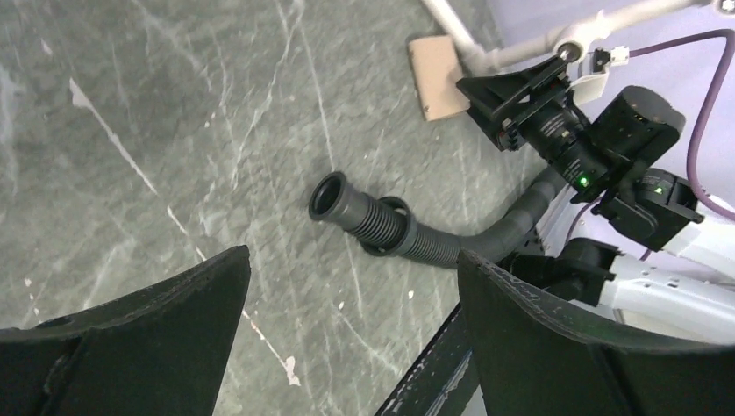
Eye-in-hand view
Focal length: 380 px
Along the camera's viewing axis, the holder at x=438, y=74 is 51.6 cm out.
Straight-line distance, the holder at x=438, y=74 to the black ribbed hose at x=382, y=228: 25.1 cm.
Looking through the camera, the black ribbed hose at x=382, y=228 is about 39.2 cm away.
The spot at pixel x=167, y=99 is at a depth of 31.7 cm.
